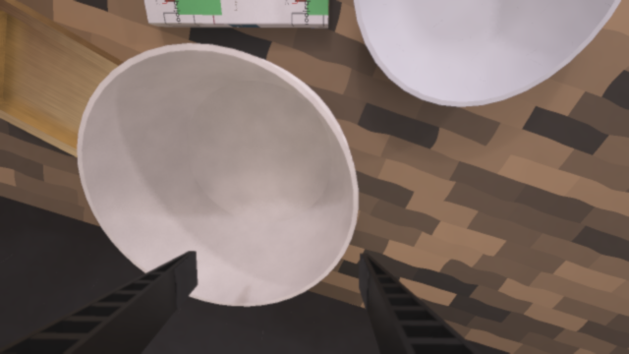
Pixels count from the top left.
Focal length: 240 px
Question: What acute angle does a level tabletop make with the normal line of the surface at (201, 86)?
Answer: About 18°

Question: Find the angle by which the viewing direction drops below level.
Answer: About 68°

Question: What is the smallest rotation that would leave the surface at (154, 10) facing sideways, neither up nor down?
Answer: About 90°

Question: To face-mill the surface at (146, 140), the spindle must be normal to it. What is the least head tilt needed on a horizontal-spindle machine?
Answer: About 9°

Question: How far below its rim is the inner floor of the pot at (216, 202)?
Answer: About 8.0 cm

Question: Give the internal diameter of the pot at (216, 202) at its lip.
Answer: About 15.2 cm

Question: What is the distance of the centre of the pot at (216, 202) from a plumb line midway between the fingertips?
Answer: About 4.5 cm

